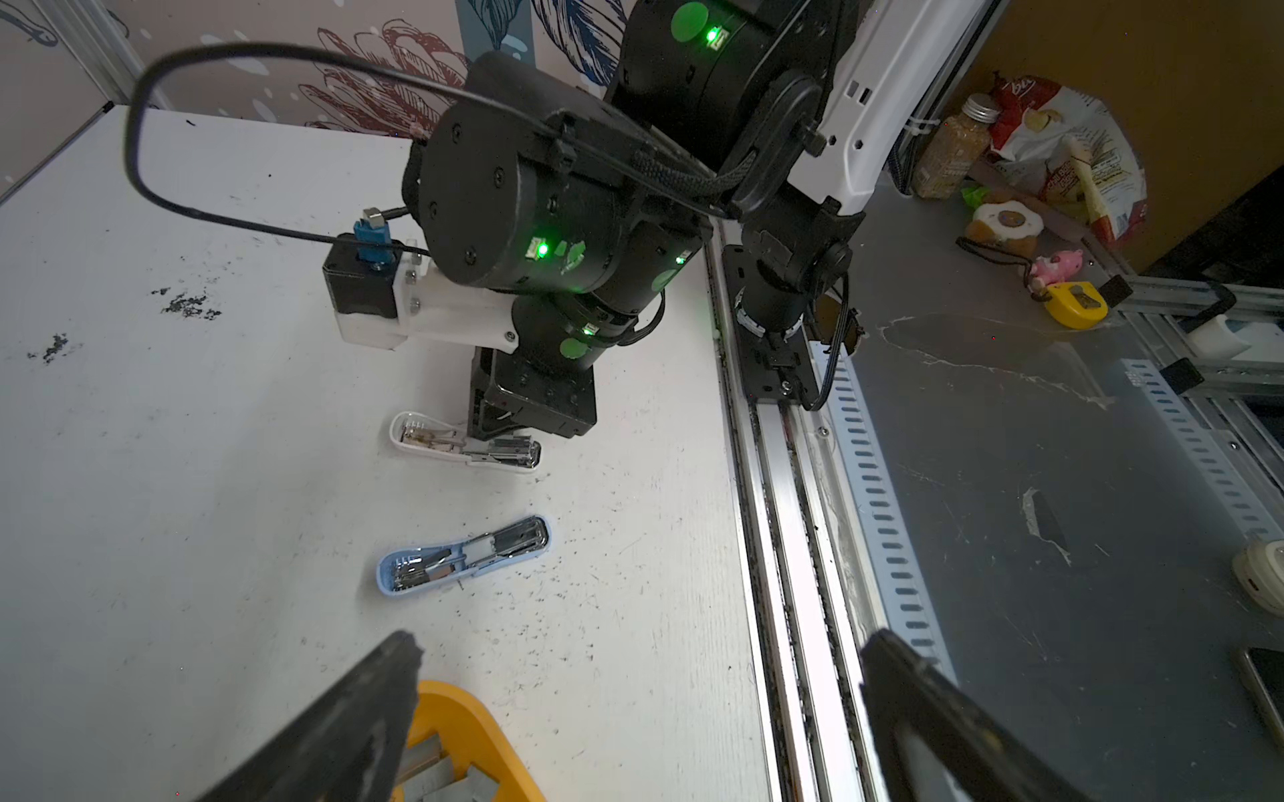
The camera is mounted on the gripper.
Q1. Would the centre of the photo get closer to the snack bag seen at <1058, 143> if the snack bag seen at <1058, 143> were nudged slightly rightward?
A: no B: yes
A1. A

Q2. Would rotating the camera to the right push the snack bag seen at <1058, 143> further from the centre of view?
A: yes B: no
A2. B

